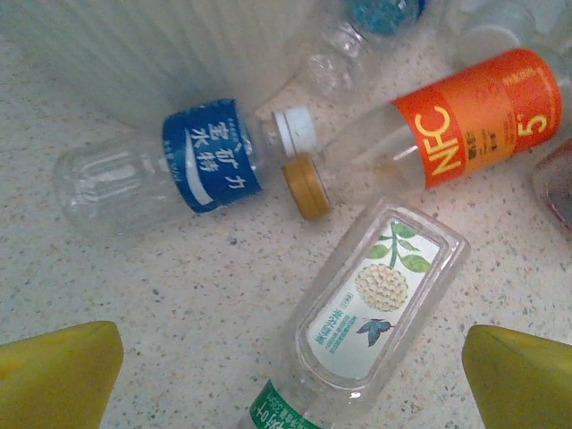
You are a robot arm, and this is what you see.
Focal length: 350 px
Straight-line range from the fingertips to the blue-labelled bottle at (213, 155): 13.3 centimetres.
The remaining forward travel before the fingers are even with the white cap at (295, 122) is 14.6 centimetres.
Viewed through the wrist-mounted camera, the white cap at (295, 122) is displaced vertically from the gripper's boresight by 2.6 centimetres up.
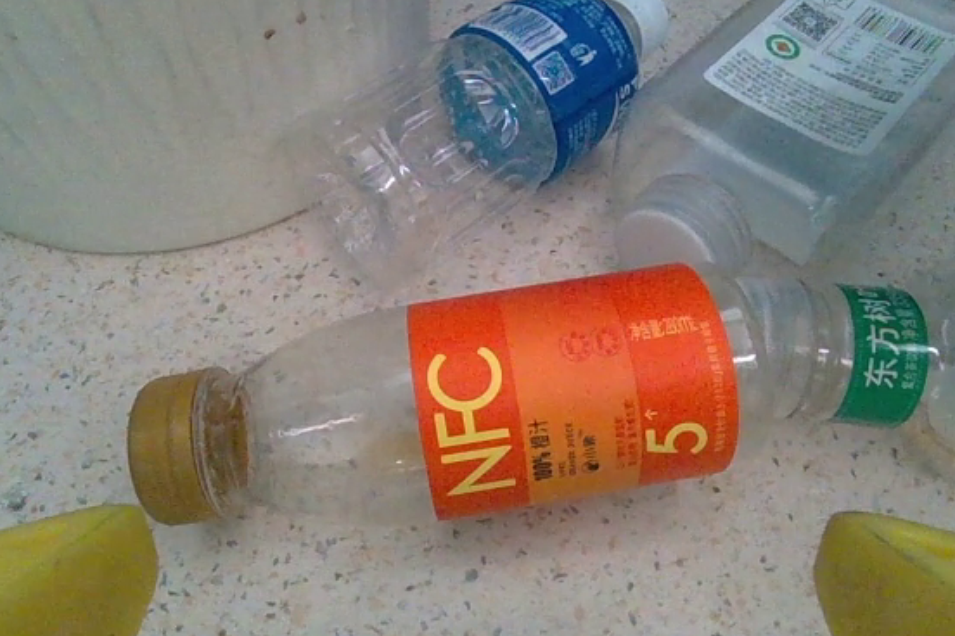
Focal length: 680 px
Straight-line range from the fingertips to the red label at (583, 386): 7.0 centimetres.
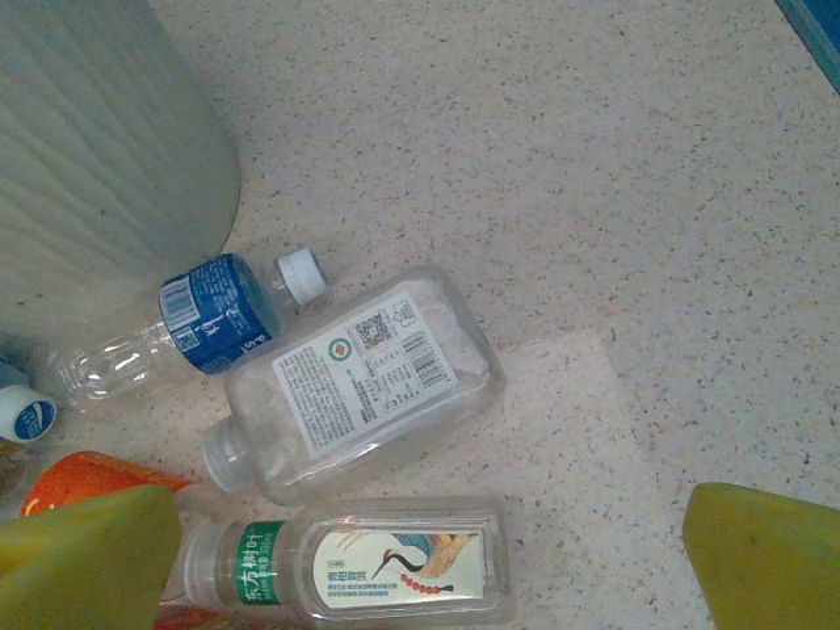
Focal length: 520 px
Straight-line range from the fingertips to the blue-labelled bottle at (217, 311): 22.5 centimetres.
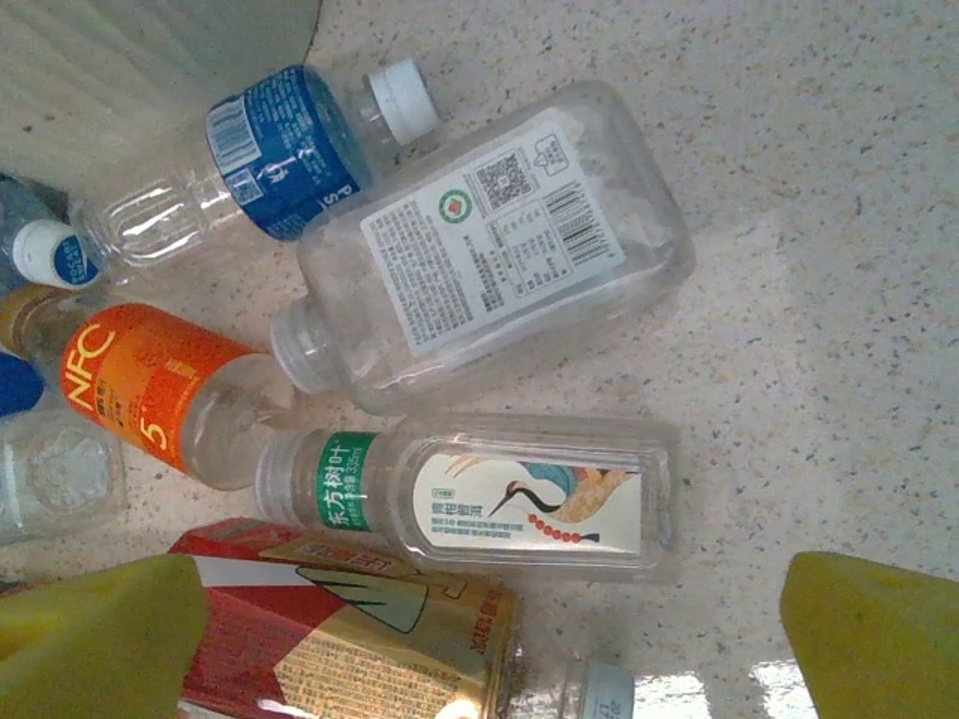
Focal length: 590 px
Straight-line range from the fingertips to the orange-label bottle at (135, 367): 19.6 centimetres.
